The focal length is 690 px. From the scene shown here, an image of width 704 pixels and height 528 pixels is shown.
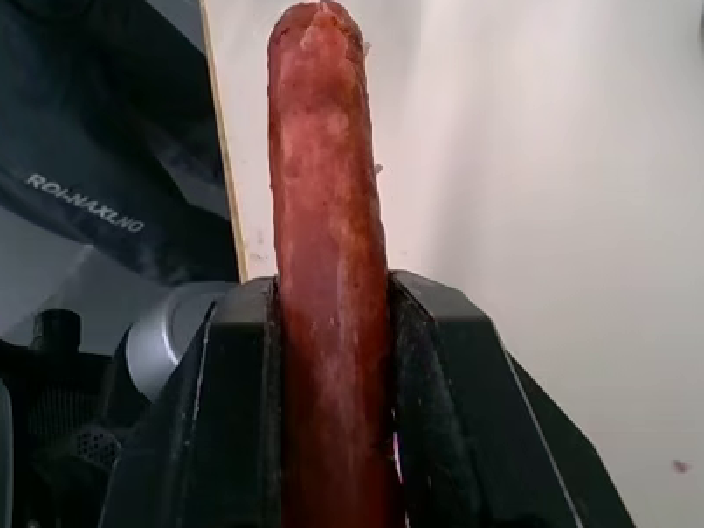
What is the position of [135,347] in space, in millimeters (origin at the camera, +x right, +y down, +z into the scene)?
(-125, 48, 392)

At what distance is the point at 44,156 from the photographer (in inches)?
25.99

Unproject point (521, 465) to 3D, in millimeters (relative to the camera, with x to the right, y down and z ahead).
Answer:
(15, 18, 63)

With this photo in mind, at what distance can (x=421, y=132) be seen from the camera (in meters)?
0.23

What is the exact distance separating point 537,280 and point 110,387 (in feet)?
0.94

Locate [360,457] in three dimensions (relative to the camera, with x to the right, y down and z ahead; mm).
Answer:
(1, 21, 78)

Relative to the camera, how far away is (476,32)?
235 mm

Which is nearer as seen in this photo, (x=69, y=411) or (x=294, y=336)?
(x=294, y=336)

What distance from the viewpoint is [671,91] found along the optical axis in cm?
19.0

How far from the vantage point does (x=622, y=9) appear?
0.675ft

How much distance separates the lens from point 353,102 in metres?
0.09

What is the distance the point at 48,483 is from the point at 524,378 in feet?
0.96

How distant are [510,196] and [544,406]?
0.15 meters

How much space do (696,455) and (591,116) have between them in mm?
95

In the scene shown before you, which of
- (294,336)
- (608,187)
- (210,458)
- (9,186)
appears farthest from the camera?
(9,186)

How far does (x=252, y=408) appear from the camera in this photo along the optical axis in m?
0.07

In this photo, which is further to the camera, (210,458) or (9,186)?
(9,186)

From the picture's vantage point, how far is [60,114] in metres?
0.65

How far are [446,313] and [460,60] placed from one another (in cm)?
17.6

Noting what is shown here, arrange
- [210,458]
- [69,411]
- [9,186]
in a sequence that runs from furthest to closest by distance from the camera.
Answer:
[9,186] > [69,411] > [210,458]

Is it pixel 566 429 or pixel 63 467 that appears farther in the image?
pixel 63 467

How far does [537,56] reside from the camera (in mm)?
218

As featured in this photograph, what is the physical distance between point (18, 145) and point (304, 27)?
2.092ft
